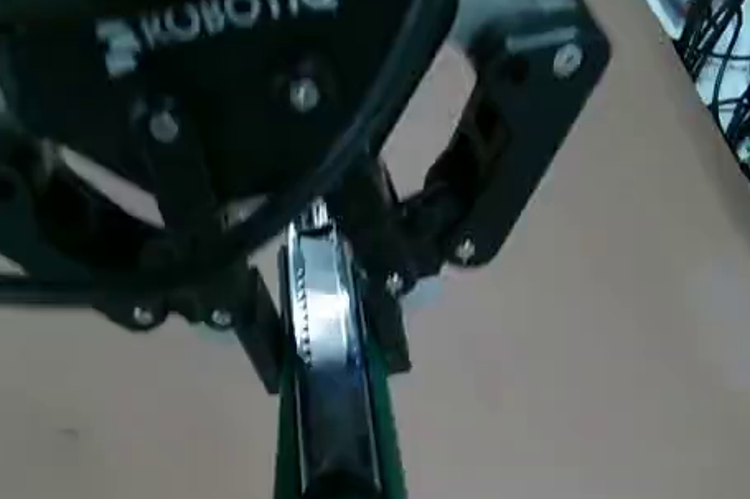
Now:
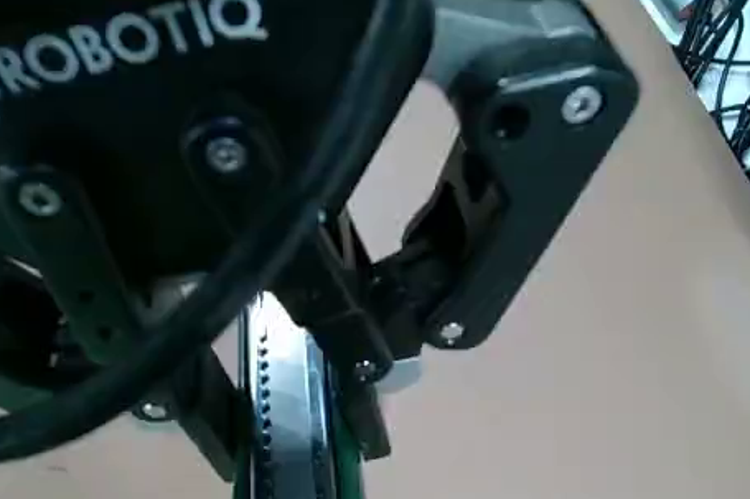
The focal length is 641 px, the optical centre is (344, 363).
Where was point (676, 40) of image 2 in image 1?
[676, 33]
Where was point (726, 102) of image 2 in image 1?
[722, 96]
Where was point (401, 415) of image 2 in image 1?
[399, 388]
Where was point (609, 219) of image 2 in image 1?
[605, 206]
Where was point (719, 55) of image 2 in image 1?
[718, 49]
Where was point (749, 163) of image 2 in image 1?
[742, 156]
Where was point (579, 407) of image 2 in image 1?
[571, 385]
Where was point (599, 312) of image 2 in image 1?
[593, 294]
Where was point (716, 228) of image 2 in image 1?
[708, 216]
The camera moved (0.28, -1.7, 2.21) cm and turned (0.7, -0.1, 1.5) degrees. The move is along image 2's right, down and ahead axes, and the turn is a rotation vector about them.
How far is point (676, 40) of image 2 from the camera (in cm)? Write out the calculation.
Same point in image 1: (676, 33)
Lens distortion: small
Corrected for the turn = (676, 33) rotated by (-0.7, 0.1, -1.5) degrees = (667, 34)
Shift in x = 667 - 676 = -9 px, too small to triangulate
Depth ≈ 65.0 cm
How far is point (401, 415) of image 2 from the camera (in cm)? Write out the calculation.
Same point in image 1: (399, 388)
Lens distortion: small
Corrected for the turn = (399, 388) rotated by (-0.7, 0.1, -1.5) degrees = (401, 394)
Shift in y = 394 - 415 = -21 px
Pixels from centre = 394 - 363 = 31 px
Depth = (focal length * move down - pixels from centre * move ahead) / shift = (641 * (-1.7) - 31 * 2.21) / (-21) = (-1089.7 - 68.51) / (-21) = -1158.21 / (-21) = 55.2 cm
